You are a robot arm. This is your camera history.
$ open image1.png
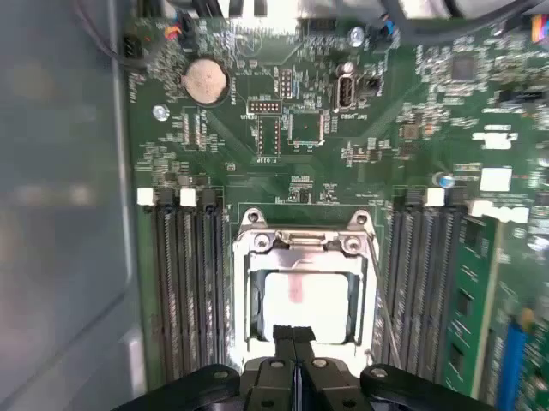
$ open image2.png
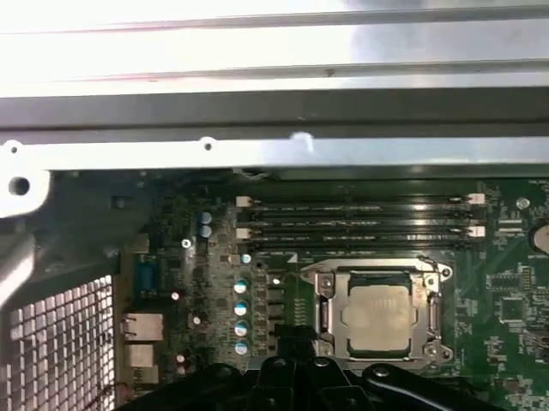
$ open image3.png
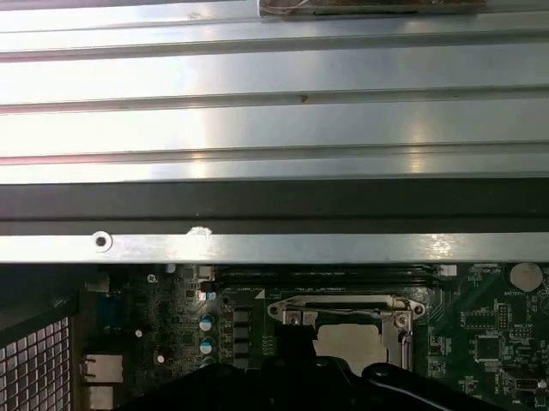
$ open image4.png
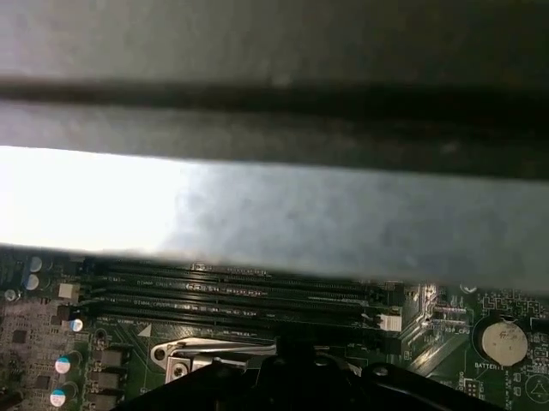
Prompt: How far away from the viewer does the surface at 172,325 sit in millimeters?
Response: around 170 mm

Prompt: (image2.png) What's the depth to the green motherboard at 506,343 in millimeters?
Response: around 231 mm

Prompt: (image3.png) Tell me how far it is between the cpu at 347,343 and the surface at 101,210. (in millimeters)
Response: around 187 mm

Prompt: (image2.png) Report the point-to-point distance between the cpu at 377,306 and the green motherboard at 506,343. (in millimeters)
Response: around 95 mm

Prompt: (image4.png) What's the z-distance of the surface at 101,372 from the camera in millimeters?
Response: around 165 mm

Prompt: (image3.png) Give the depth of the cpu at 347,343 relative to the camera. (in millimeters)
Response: around 218 mm

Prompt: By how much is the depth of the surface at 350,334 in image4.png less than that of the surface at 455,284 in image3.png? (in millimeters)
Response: 60 mm

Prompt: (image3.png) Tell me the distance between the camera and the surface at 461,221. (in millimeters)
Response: around 75 mm

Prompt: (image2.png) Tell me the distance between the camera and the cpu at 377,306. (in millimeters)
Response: around 226 mm

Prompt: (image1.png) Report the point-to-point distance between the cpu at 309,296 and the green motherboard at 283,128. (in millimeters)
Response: around 89 mm

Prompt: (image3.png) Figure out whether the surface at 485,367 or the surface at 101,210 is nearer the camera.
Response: the surface at 101,210

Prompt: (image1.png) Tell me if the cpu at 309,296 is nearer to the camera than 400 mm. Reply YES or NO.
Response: YES

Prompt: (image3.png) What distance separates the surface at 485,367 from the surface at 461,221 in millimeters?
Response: around 205 mm

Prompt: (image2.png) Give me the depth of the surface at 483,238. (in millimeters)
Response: around 215 mm

